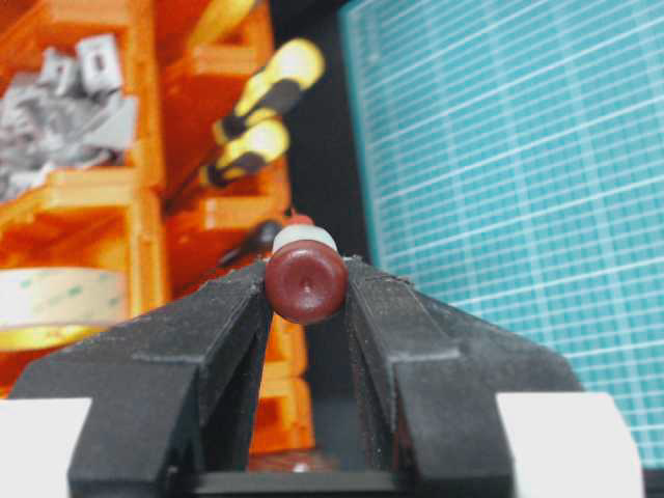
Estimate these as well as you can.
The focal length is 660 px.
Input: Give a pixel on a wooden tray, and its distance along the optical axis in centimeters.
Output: No wooden tray in view, so I can't say.
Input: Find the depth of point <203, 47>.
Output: 42.7 centimeters.
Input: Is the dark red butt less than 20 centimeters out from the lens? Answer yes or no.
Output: Yes.
